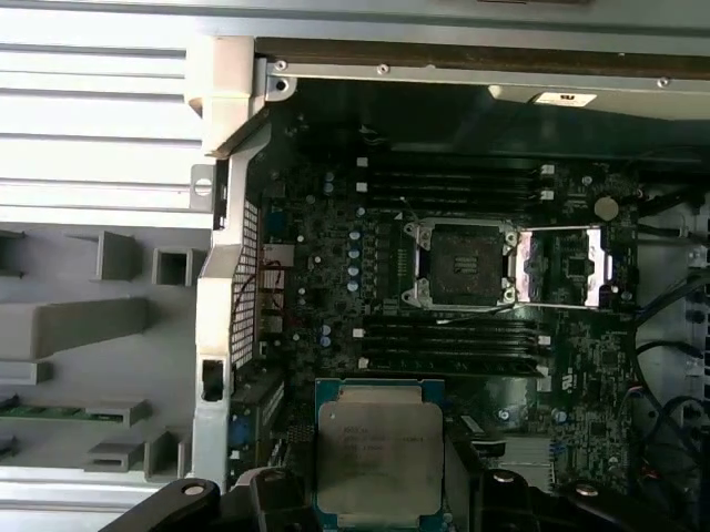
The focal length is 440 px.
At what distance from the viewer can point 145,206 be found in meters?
0.384

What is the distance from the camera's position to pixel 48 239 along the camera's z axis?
377mm

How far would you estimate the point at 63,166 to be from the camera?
384mm

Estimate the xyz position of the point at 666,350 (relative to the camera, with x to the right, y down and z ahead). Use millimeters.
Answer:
(266, 68, 370)

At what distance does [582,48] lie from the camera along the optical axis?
392mm

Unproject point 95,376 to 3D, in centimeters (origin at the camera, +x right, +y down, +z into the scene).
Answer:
(-22.0, 9.0, 37.3)

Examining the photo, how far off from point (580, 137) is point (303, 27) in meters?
0.252

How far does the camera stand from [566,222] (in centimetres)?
36.2

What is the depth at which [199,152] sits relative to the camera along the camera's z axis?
15.16 inches

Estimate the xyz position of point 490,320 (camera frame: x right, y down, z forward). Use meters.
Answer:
(0.112, 0.041, 0.359)

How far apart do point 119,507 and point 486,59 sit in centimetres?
43.9

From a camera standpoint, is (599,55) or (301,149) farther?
(301,149)

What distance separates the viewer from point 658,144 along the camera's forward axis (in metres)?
0.323

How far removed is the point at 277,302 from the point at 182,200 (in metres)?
0.131

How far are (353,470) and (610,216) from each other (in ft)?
1.034

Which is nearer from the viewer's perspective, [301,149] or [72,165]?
[301,149]

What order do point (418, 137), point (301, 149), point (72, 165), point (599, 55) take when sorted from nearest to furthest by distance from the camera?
point (599, 55) < point (418, 137) < point (301, 149) < point (72, 165)

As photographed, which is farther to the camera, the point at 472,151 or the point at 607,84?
the point at 472,151

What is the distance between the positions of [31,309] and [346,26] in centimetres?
33.0

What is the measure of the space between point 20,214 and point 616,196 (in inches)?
20.14

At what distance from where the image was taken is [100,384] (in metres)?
0.373

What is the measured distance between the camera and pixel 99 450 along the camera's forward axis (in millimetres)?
352

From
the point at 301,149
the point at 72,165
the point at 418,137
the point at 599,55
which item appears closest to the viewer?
the point at 599,55
